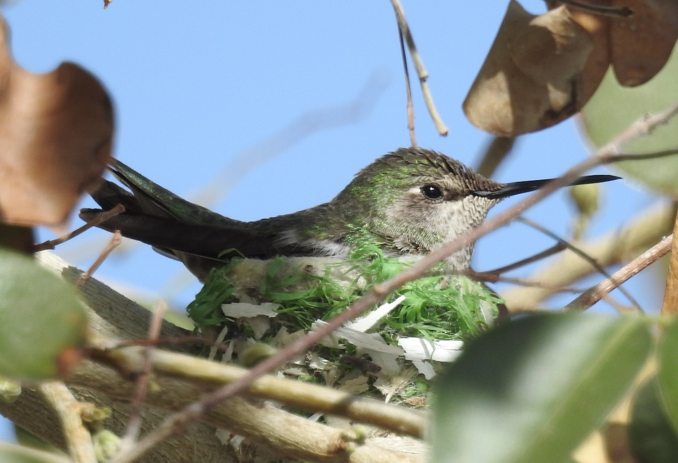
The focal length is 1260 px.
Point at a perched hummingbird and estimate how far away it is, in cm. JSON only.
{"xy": [336, 225], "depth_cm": 18.0}
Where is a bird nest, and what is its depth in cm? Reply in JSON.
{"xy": [361, 341], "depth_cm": 14.9}
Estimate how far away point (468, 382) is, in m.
0.094
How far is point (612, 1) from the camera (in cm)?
11.7
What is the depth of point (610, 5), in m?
0.117
